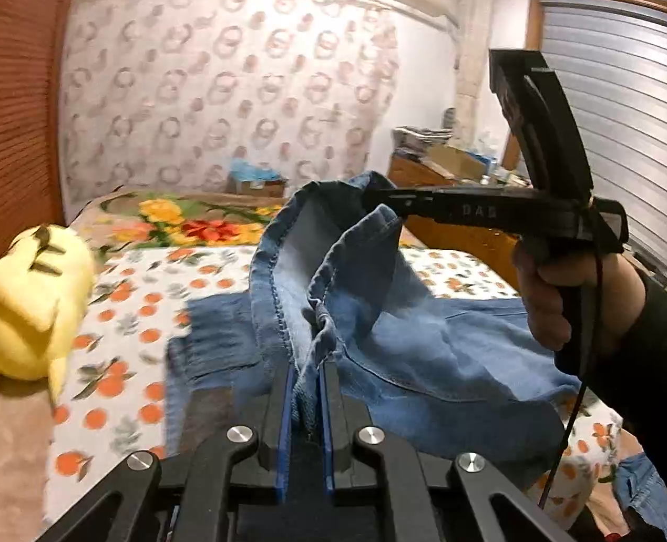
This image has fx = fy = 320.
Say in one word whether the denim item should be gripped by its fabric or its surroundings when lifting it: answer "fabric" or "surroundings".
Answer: fabric
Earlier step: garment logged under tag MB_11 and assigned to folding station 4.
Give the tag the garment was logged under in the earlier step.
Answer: MB_11
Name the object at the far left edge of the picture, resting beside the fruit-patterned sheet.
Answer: yellow plush toy
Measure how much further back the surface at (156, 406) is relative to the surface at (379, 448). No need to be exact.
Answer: Approximately 0.15 m.
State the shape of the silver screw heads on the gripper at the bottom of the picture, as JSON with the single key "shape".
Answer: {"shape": "round"}
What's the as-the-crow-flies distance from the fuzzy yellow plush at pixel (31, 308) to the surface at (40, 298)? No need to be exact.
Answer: It comes to 0.03 m.
